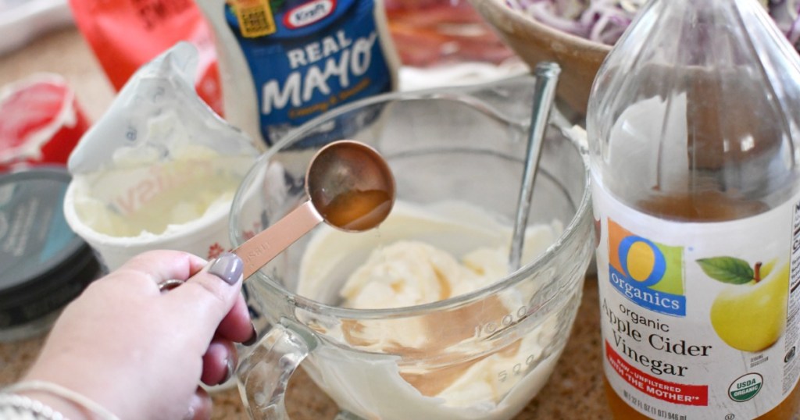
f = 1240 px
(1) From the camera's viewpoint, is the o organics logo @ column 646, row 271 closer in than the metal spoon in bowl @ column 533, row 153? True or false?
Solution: True.
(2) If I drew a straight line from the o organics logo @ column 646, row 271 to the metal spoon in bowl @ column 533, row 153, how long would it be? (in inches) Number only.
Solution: 5.0
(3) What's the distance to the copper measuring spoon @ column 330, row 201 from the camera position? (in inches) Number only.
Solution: 25.0
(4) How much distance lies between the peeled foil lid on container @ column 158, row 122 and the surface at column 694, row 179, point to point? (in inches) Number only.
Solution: 12.0
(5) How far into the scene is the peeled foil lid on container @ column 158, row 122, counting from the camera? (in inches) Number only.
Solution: 27.3
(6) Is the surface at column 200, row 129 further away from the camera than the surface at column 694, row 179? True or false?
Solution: True.
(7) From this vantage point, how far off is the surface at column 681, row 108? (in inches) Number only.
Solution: 21.2
